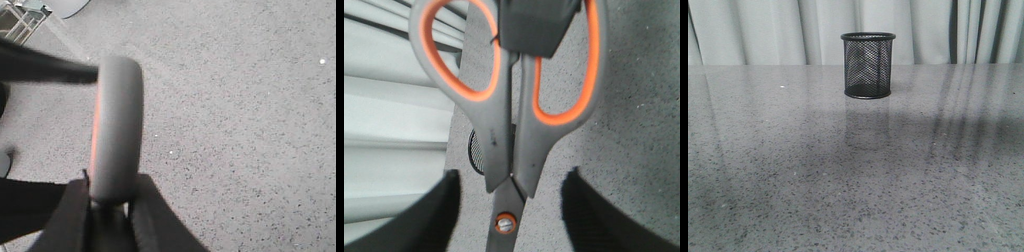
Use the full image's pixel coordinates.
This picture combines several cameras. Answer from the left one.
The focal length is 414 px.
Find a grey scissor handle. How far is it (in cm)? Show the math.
Location: (116, 125)
Endpoints: (110, 205), (124, 57)
Size in pixels = sqrt((124 - 110)^2 + (205 - 57)^2) = 149 px
True size ≈ 3.5 cm
Distance = focal length * true size / size in pixels = 414 * 3.5 / 149 = 9.7 cm
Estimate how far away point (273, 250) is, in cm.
37.9
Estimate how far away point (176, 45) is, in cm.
70.7
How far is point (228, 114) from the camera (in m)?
0.52
